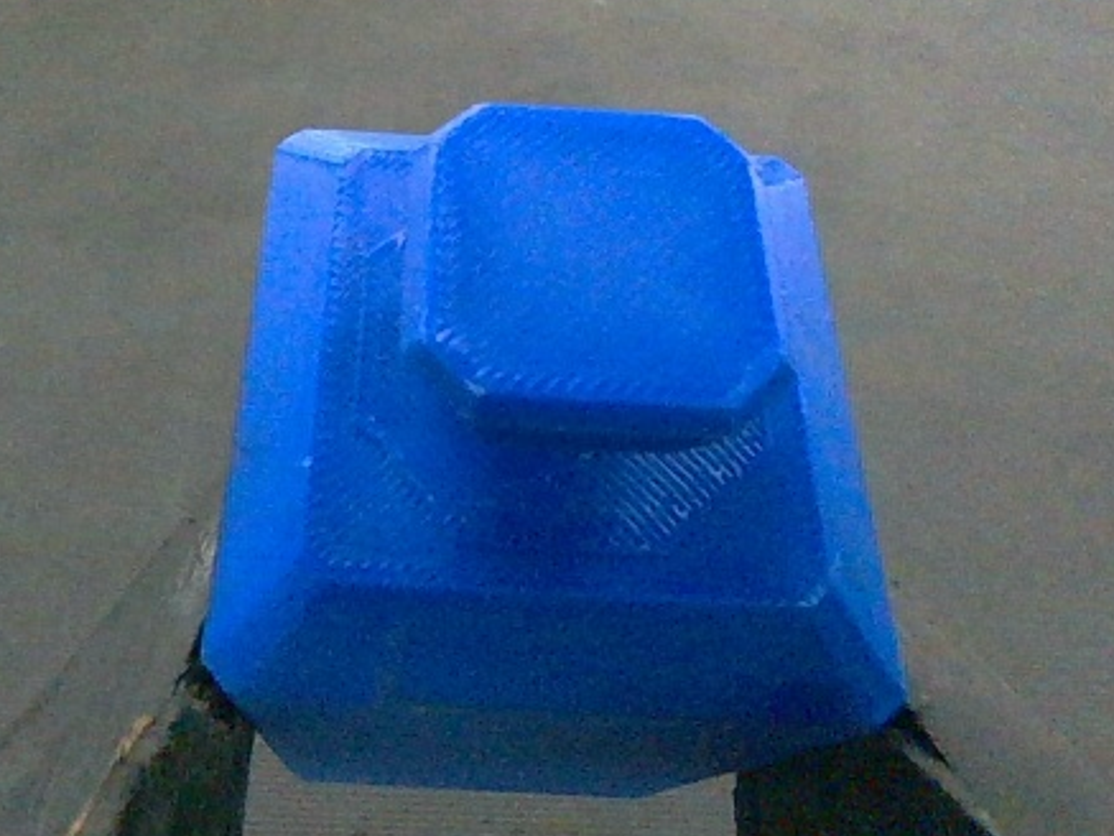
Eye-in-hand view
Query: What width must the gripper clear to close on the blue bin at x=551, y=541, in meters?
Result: 0.043
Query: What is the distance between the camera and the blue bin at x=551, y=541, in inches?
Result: 2.5
